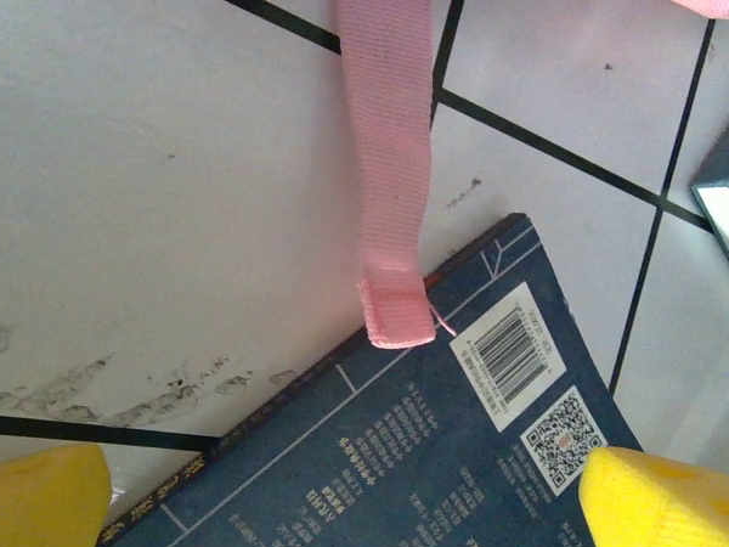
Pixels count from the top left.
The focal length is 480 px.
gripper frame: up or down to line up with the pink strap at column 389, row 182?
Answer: up
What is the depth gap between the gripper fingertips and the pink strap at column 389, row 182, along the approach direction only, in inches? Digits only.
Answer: 2.2
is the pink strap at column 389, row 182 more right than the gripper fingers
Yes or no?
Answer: yes
